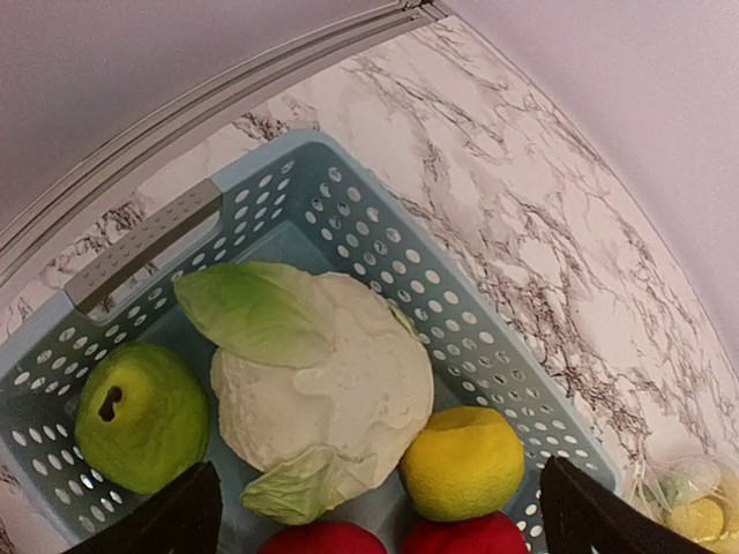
Along the camera's viewing axis, the cabbage @ 329,387 is 15.7 centimeters out.
Straight-line distance, the green pear @ 141,418 to the lemon @ 464,462: 15.3 centimeters.
As for the lemon @ 464,462 and the green pear @ 141,418, the farther away is the lemon.
The depth of the basket @ 346,196 is 20.5 centimeters.
